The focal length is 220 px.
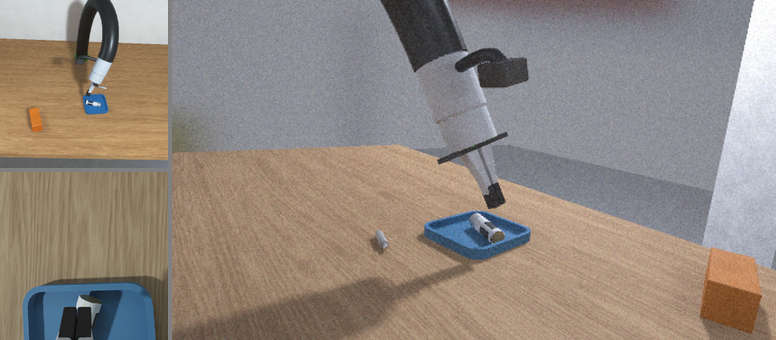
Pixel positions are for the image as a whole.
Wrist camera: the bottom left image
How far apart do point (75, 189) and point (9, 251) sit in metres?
0.095

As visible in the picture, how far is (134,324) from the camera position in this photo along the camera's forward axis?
0.196 metres

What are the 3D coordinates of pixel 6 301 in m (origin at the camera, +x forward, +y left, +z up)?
(0.238, 0.081, -0.048)

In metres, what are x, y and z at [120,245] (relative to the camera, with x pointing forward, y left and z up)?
(0.203, -0.033, 0.010)

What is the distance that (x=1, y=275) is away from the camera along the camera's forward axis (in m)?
0.240

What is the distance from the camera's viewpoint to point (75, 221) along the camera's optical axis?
216mm

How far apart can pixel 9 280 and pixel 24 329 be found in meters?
0.053

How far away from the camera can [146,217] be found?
0.196 metres

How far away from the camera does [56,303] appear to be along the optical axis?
0.714ft

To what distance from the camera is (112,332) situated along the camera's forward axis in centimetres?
20.2

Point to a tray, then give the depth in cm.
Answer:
(111, 325), 20.2 cm

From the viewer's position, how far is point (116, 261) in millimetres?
204

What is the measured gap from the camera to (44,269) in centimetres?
22.5
